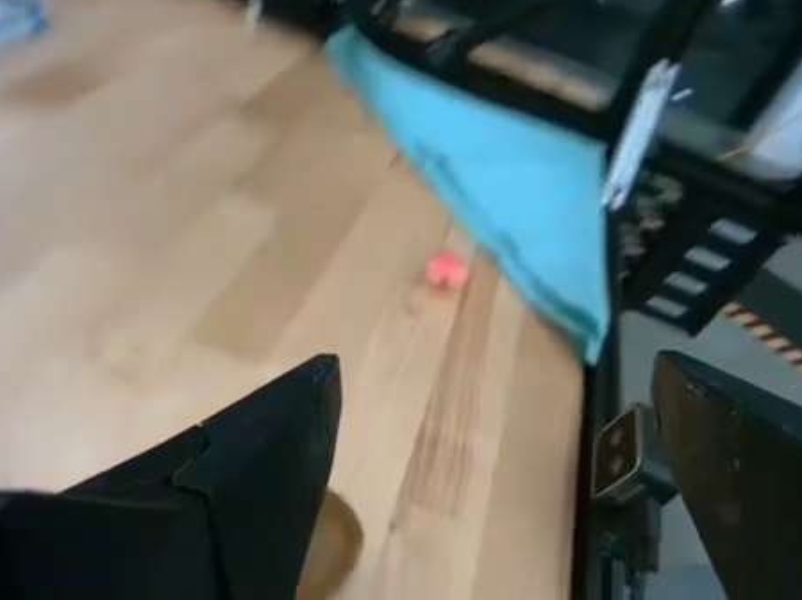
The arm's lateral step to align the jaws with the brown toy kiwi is 2.0in left.
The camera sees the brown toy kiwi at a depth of 9.5in.
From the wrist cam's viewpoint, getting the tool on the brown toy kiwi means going down.
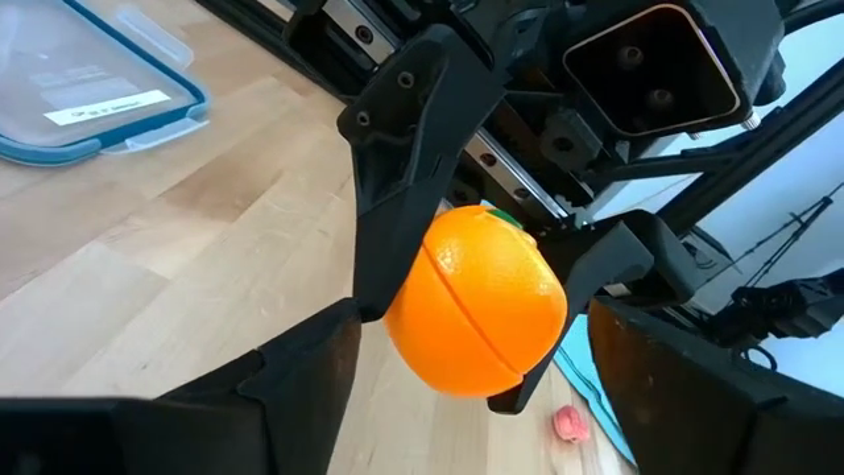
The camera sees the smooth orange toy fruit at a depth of 4.4in.
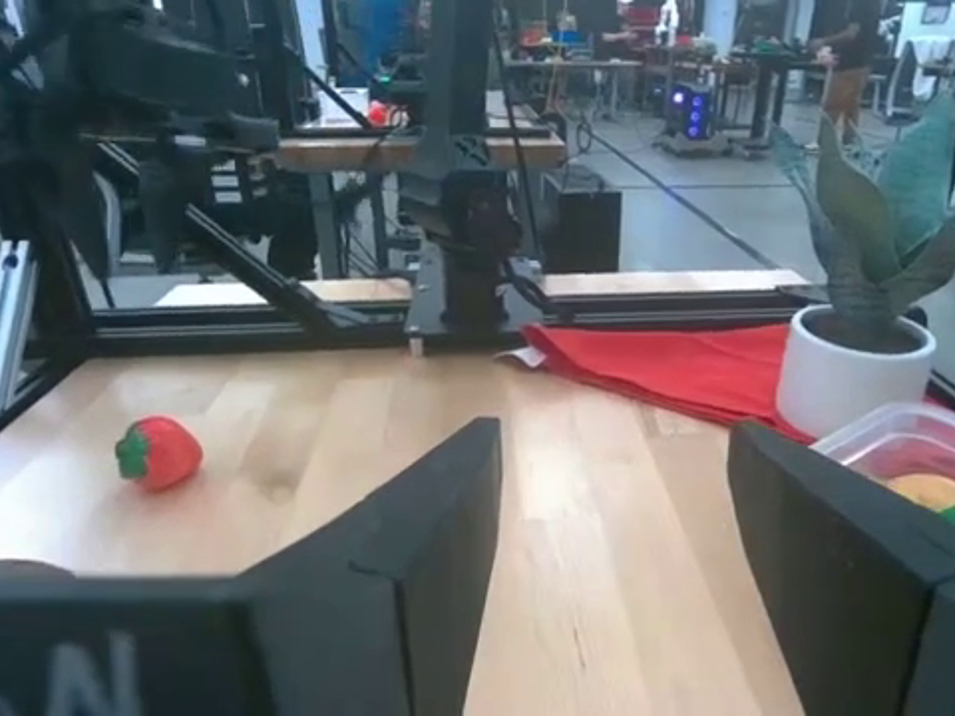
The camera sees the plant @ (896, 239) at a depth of 16.1in.
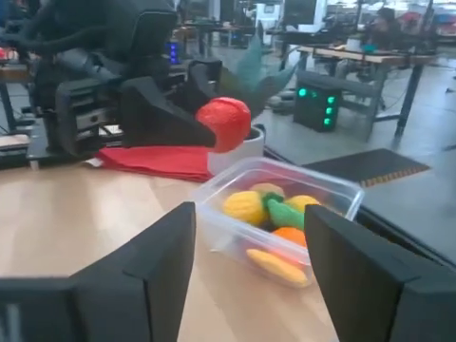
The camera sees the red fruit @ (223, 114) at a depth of 9.5in.
